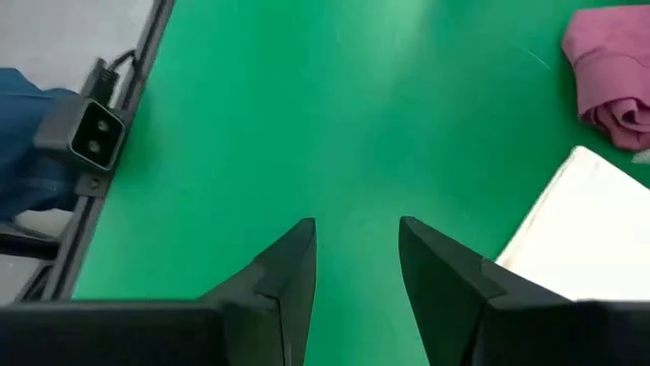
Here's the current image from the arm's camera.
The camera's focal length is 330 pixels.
Operator: Given the spot at (x=56, y=112) and the spot at (x=154, y=66), return the one closer to the camera.
Robot: I'd say the spot at (x=56, y=112).
Operator: How far away from the viewer does the bare mat at (x=354, y=244) sit?
Robot: 257 mm, roughly.
Operator: I want to know how far the spot at (x=243, y=111) is from the camera.
Robot: It's 293 mm away.
Operator: Guess how far the spot at (x=62, y=102) is from the lens.
Robot: About 230 mm from the camera.
Operator: Tell me: the spot at (x=492, y=138) or the spot at (x=379, y=290), which is nearer the camera?
Robot: That would be the spot at (x=379, y=290).
Operator: Estimate, in the real 3D scene, the distance from the bare mat at (x=354, y=244) to the spot at (x=243, y=111).
Robot: Looks like 151 mm.
Operator: From the camera, how far is the spot at (x=391, y=299)?
Robot: Roughly 244 mm from the viewpoint.
